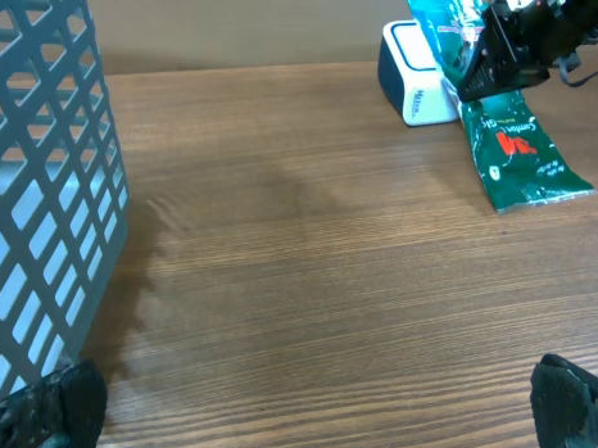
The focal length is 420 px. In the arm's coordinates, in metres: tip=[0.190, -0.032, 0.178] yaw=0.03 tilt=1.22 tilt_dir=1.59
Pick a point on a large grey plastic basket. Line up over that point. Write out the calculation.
Large grey plastic basket: at (18, 197)
Going straight down, the gripper lands: below the picture
Offset right in the picture ≈ -0.139 m
Offset up in the picture ≈ 0.102 m
Picture right, in the arm's axes = (cos(yaw), sin(yaw)) = (cos(0.03), sin(0.03)) = (1.000, 0.030)
Picture up, in the arm's axes = (-sin(yaw), cos(yaw)) = (-0.030, 1.000)
Move = offset right · picture right + offset up · picture up = -0.139 · (1.000, 0.030) + 0.102 · (-0.030, 1.000) = (-0.142, 0.098) m
Goal = tip + move = (0.190, -0.032) + (-0.142, 0.098) = (0.048, 0.066) m
Distance to move = √((-0.142)² + 0.098²) = 0.173 m
Already lined up (within 0.02 m)? 0.173 ≥ 0.02, so no
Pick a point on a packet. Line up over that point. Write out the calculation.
Packet: at (526, 173)
Going straight down, the gripper lands: below the picture
Offset right in the picture ≈ 0.232 m
Offset up in the picture ≈ 0.319 m
Picture right, in the arm's axes = (cos(yaw), sin(yaw)) = (cos(0.03), sin(0.03)) = (1.000, 0.030)
Picture up, in the arm's axes = (-sin(yaw), cos(yaw)) = (-0.030, 1.000)
Move = offset right · picture right + offset up · picture up = 0.232 · (1.000, 0.030) + 0.319 · (-0.030, 1.000) = (0.222, 0.326) m
Goal = tip + move = (0.190, -0.032) + (0.222, 0.326) = (0.412, 0.294) m
Distance to move = √(0.222² + 0.326²) = 0.394 m
Already lined up (within 0.02 m)? 0.394 ≥ 0.02, so no
